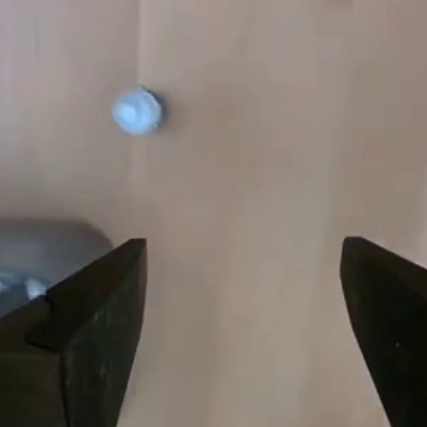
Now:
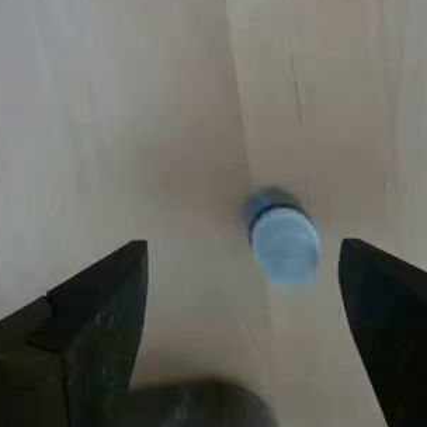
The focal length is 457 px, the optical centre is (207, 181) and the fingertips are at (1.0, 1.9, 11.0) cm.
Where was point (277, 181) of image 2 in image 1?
[152, 81]
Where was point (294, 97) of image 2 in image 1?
[176, 24]
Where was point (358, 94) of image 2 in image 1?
[220, 32]
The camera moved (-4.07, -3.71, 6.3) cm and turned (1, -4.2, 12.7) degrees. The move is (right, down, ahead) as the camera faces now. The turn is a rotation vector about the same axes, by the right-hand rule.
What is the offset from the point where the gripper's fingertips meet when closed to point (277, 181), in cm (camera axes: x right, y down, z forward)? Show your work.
In image 1: (152, 81)
Lens distortion: small
Without the rotation = (152, 81) rotated by (-1, 4.2, -12.7) degrees = (166, 101)
Disparity in x = 166 - 277 = -111 px
Pixels from centre = 166 - 207 = -41 px
Depth = (focal length × move right - pixels from centre × move ahead) / disparity = (457 × (-4.07) - (-41) × 6.3) / (-111) = (-1859.99 - (-258.3)) / (-111) = -1601.69 / (-111) = 14.4 cm
Right of the camera = (x - centre x) × depth / focal length = (277 - 207) × 14.4 / 457 = 2.2 cm
Down from the camera = (y - centre y) × depth / focal length = (181 - 181) × 14.4 / 457 = 0.0 cm
From the fingertips = (right, down, depth) - fingertips = (2.2, 0.0, 14.4) - (1.0, 1.9, 11.0) = (1.2, -1.9, 3.4) cm
Would the fingertips close on that exact spot? no
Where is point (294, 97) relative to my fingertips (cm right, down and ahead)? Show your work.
In image 1: (176, 24)
Lens distortion: small
Without the rotation = (176, 24) rotated by (-1, 4.2, -12.7) degrees = (177, 40)
Disparity in x = 177 - 294 = -117 px
Pixels from centre = 177 - 207 = -30 px
Depth = (focal length × move right - pixels from centre × move ahead) / disparity = (457 × (-4.07) - (-30) × 6.3) / (-117) = (-1859.99 - (-189)) / (-117) = -1670.99 / (-117) = 14.3 cm
Right of the camera = (x - centre x) × depth / focal length = (294 - 207) × 14.3 / 457 = 2.7 cm
Down from the camera = (y - centre y) × depth / focal length = (97 - 181) × 14.3 / 457 = -2.6 cm
From the fingertips = (right, down, depth) - fingertips = (2.7, -2.6, 14.3) - (1.0, 1.9, 11.0) = (1.7, -4.5, 3.3) cm
Would the fingertips close on that exact spot? no
